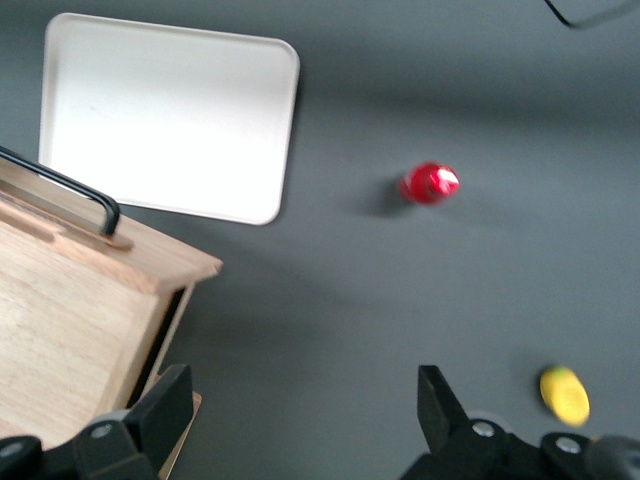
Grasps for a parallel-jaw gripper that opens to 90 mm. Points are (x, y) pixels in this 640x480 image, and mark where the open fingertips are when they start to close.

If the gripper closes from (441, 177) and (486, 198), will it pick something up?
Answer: No

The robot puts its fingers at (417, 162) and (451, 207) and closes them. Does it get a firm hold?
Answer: Yes

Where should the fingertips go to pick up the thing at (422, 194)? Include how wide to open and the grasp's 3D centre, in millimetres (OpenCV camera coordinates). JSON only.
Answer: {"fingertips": [[409, 205], [463, 158]], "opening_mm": 76, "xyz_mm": [121, -63, 416]}

